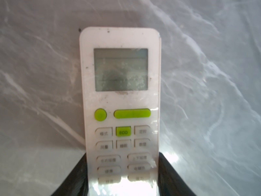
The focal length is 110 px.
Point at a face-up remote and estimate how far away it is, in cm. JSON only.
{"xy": [120, 68], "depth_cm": 7.5}
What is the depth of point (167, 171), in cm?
7.3
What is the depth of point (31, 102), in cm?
9.2
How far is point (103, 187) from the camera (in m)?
0.08
